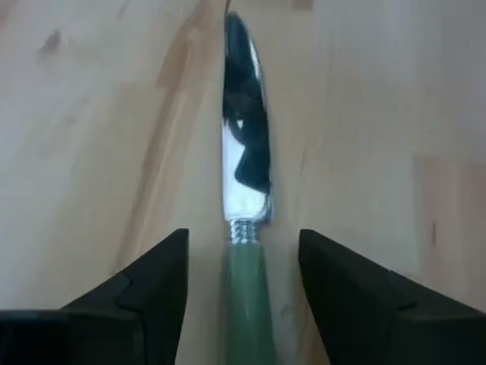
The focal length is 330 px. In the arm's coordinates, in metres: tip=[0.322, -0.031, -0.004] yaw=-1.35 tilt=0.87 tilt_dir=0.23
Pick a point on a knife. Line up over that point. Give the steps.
Knife: pixel (245, 193)
Going straight down, the gripper lands at: (245, 242)
Error right in the image ≈ 0.001 m
Error up in the image ≈ 0.017 m
Image right, in the arm's axes = (cos(yaw), sin(yaw)) = (cos(-1.35), sin(-1.35)) = (0.219, -0.976)
Image up, in the arm's axes = (-sin(yaw), cos(yaw)) = (0.976, 0.219)
Move = error right × image right + error up × image up = 0.001 × (0.219, -0.976) + 0.017 × (0.976, 0.219) = (0.017, 0.003) m
Target = tip + move = (0.322, -0.031) + (0.017, 0.003) = (0.339, -0.028) m
Distance to move = √(0.017² + 0.003²) = 0.017 m
Lined up before moving (within 0.02 m)? 0.017 < 0.02, so yes
